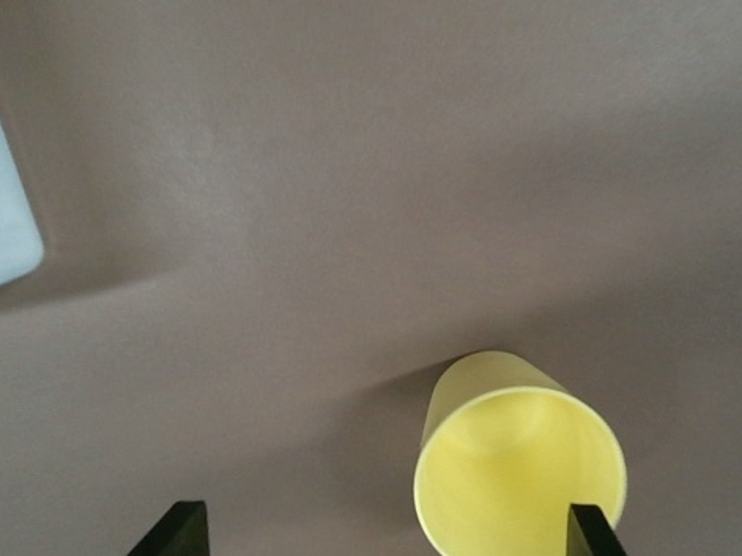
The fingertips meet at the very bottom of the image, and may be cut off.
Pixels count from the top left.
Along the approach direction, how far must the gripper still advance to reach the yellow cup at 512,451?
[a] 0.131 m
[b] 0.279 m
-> [a]
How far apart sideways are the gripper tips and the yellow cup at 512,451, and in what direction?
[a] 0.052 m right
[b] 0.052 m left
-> [a]
